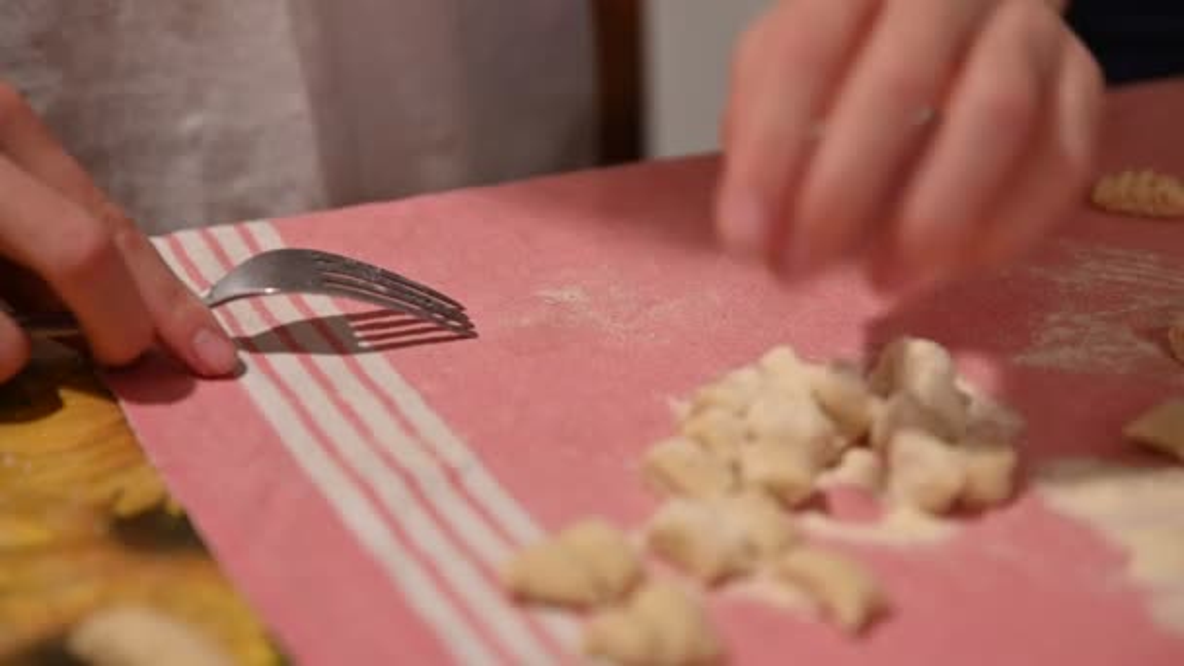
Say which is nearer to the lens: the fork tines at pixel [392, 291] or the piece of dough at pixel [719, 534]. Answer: piece of dough
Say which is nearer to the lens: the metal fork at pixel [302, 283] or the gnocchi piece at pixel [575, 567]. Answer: gnocchi piece
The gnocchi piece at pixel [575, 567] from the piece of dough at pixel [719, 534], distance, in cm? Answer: 3.5
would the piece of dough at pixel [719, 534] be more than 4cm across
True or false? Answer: False.
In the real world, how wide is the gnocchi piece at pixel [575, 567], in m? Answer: 0.017
